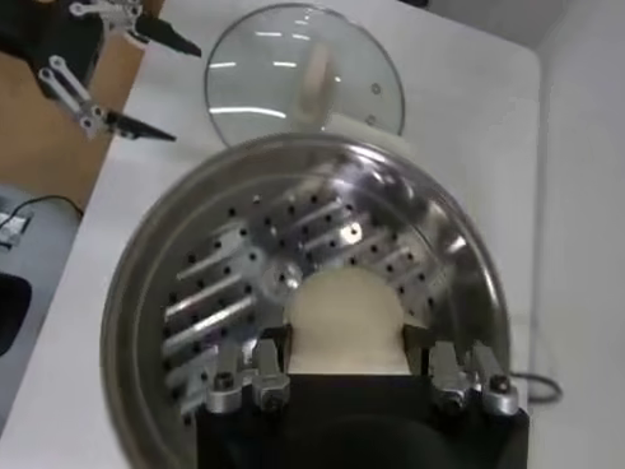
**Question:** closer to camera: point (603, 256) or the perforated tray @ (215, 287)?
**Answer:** The perforated tray @ (215, 287)

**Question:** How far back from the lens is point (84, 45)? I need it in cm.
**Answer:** Approximately 35.6 centimetres

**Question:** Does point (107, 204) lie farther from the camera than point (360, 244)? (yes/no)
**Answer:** Yes

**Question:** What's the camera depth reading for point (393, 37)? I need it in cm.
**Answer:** Approximately 63.1 centimetres

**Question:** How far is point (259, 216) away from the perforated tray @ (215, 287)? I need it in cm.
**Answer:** Approximately 6.9 centimetres

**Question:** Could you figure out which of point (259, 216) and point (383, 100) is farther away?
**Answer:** Point (383, 100)

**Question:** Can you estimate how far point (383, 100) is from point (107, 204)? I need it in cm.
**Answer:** Approximately 39.2 centimetres

